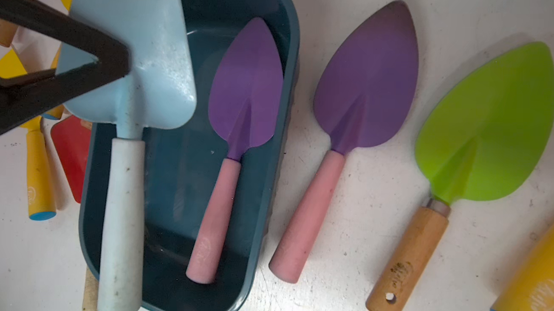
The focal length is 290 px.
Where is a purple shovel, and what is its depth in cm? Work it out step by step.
Position in the image: (366, 87)
Edges: (270, 261), (410, 14)
Size in the image = sqrt((410 - 270)^2 + (261 - 14)^2) = 284 px
Real size: about 20.8 cm
Depth = focal length * real size / size in the image = 290 * 20.8 / 284 = 21.2 cm
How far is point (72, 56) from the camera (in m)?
0.163
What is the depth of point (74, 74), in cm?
15.8
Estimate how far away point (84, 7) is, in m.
0.163
